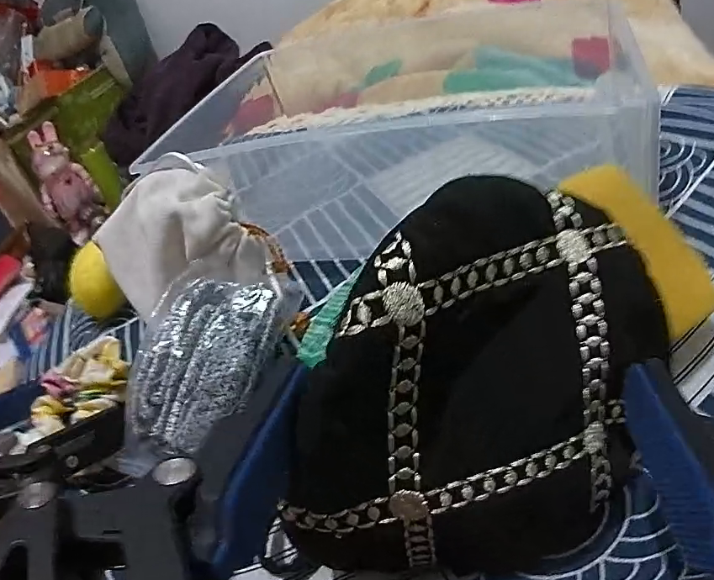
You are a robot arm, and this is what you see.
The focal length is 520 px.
(1) Looking at this photo, what's the depth of pixel <140, 307>?
[a] 14.1 centimeters
[b] 8.1 centimeters
[c] 24.7 centimeters
Solution: [c] 24.7 centimeters
(2) What is the direct line distance between pixel <365, 107> and pixel <313, 566>?
[a] 15.7 centimeters
[b] 31.8 centimeters
[c] 130.8 centimeters
[d] 64.5 centimeters
Solution: [b] 31.8 centimeters
(3) Quick one: pixel <563, 489> or pixel <359, 119>, which is farther out from the camera?
[a] pixel <359, 119>
[b] pixel <563, 489>
Solution: [a] pixel <359, 119>
(4) Tell me the distance between the camera and pixel <365, 107>.
[a] 37.4 centimeters
[b] 24.1 centimeters
[c] 15.5 centimeters
Solution: [a] 37.4 centimeters
(5) Compare pixel <313, 566> with pixel <464, 337>: which one is closer to the camera?
[a] pixel <464, 337>
[b] pixel <313, 566>
Solution: [a] pixel <464, 337>
(6) Looking at this photo, what's the depth of pixel <109, 71>?
[a] 154.2 centimeters
[b] 247.9 centimeters
Solution: [a] 154.2 centimeters
(7) What's the 3D distance pixel <109, 71> to pixel <563, 489>?
[a] 97.3 centimeters
[b] 358.9 centimeters
[c] 689.2 centimeters
[d] 186.9 centimeters
Solution: [d] 186.9 centimeters
